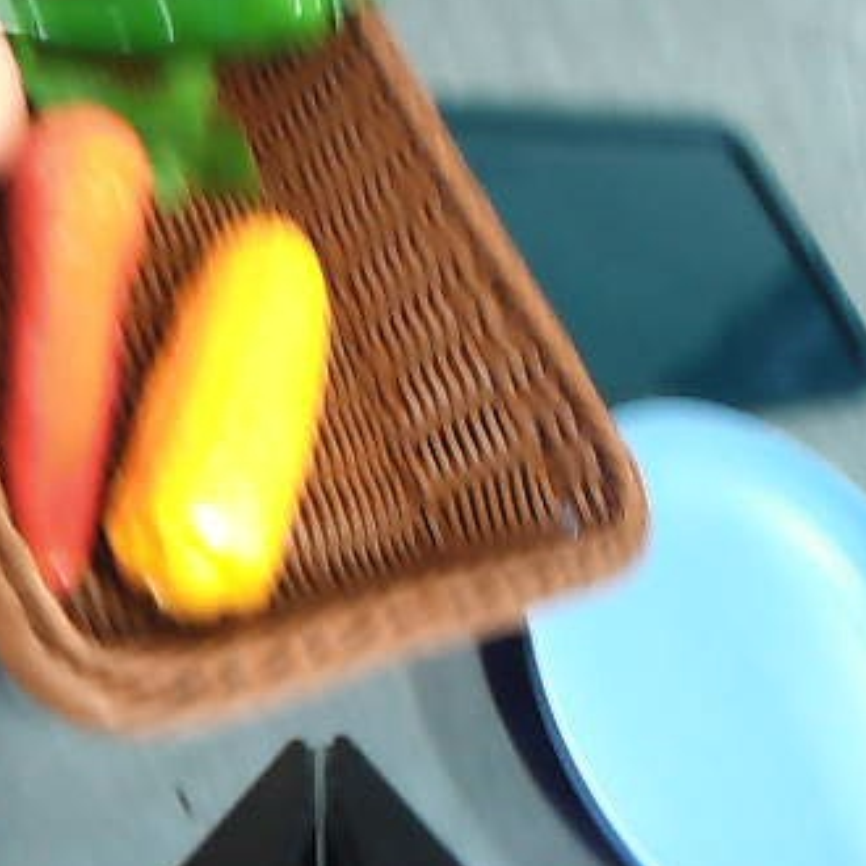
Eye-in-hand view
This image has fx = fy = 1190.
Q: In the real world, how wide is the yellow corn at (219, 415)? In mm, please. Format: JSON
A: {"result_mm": 50}
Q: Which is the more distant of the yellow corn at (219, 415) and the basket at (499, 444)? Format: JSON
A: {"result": "basket"}
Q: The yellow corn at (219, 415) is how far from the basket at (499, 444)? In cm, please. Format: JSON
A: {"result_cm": 10.4}
